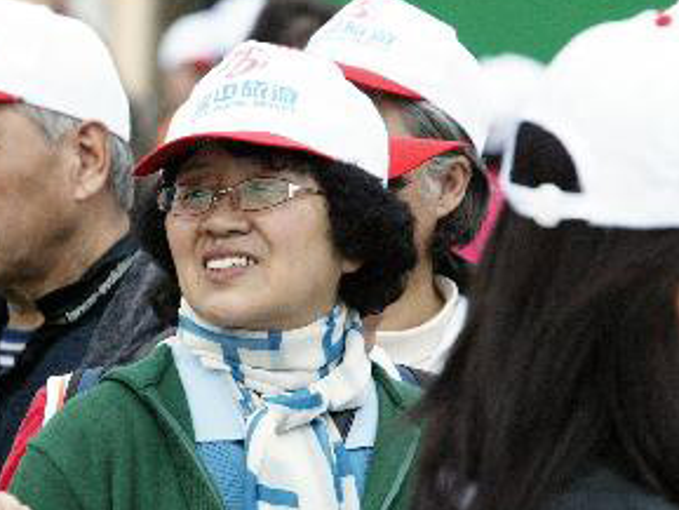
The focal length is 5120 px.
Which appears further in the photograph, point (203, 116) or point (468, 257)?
point (468, 257)

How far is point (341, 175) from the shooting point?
26.1ft

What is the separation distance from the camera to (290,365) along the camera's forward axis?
25.5ft

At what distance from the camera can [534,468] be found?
5140 millimetres

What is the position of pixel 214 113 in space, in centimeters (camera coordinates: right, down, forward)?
(-19, -21, 781)

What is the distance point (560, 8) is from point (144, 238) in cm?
1271

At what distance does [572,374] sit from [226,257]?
2718mm

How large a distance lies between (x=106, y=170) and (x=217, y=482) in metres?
3.06

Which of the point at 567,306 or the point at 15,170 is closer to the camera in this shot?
the point at 567,306

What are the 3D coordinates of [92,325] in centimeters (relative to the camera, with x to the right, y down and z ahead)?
(-47, 13, 980)

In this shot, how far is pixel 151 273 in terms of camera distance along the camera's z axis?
948 centimetres

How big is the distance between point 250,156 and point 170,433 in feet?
2.43

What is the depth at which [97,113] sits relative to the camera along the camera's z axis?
33.7 feet

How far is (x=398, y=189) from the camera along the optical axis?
31.5 feet

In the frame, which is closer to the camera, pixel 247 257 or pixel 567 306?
pixel 567 306

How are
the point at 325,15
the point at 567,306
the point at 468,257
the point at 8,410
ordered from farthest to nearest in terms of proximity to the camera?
the point at 325,15, the point at 468,257, the point at 8,410, the point at 567,306

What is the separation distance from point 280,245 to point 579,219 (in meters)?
2.71

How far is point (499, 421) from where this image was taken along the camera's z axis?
17.1 ft

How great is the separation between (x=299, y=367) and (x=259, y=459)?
45 centimetres

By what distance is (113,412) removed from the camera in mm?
7355

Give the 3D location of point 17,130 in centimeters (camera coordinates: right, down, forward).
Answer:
(-64, -25, 1009)

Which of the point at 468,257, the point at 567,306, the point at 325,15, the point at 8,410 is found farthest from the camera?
the point at 325,15

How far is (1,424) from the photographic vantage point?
9.63 m
